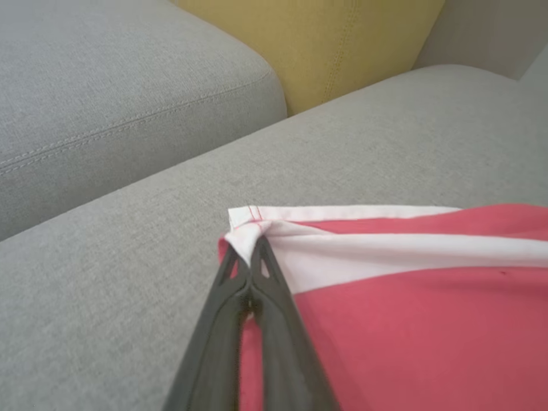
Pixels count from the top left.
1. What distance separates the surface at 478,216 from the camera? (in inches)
6.7in
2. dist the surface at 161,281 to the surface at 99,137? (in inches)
8.8in
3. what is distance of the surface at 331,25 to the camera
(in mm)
420mm
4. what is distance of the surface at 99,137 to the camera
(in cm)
28.1cm
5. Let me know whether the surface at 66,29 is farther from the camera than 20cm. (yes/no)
yes
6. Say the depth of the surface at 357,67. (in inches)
18.3in
